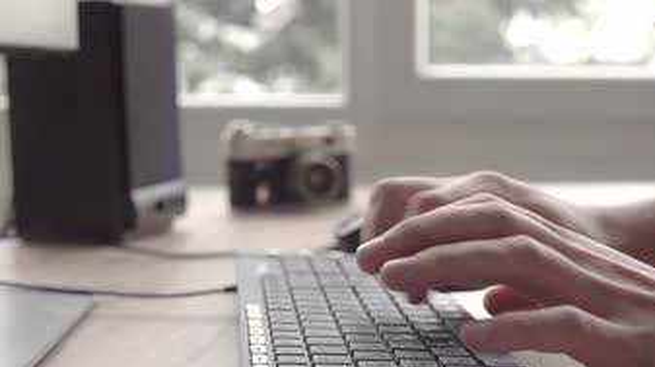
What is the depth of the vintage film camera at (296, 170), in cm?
190.1
